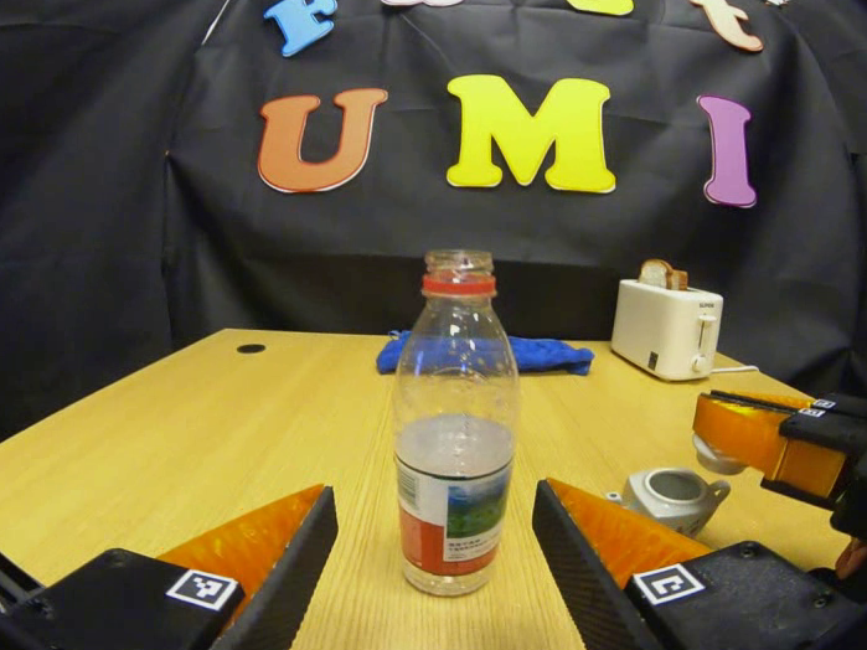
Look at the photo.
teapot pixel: x=671, y=495
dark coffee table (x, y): no dark coffee table visible
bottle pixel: x=455, y=433
